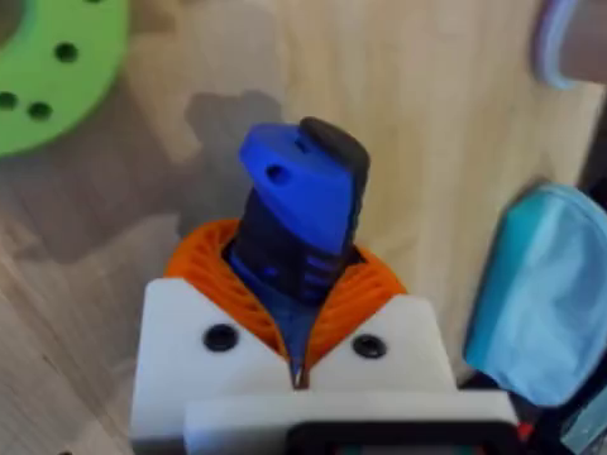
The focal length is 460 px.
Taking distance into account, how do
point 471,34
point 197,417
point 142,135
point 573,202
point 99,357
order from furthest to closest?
point 573,202 > point 471,34 > point 99,357 > point 142,135 > point 197,417

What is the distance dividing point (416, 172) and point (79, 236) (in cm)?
19.7

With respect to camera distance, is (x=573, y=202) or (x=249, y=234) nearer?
(x=249, y=234)

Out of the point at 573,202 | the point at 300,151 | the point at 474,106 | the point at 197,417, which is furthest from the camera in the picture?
the point at 573,202

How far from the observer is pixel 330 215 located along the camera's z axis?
0.487ft

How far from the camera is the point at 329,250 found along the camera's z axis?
0.508 ft

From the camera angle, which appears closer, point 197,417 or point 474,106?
point 197,417

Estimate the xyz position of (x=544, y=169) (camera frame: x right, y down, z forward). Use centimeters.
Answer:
(20.5, -4.9, 39.9)

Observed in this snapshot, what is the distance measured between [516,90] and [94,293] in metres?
0.286

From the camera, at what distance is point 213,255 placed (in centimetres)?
16.4

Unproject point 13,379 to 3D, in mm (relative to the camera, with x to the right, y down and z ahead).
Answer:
(-121, 63, 189)

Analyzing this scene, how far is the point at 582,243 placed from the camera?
1.195ft

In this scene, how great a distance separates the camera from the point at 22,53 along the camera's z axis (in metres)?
0.121

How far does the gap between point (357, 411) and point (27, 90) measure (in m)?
0.120

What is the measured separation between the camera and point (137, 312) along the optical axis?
21.1 centimetres

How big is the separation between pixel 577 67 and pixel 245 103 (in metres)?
0.224

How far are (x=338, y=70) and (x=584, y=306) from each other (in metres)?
0.302

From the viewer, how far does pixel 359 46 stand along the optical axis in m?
0.215

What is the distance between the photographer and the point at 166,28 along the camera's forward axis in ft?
0.522

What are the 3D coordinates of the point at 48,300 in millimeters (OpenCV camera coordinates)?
(-101, 29, 181)

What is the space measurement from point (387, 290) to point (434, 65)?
155 mm

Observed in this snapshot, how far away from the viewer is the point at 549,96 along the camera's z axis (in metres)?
0.345

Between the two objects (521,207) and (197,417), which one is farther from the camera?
(521,207)
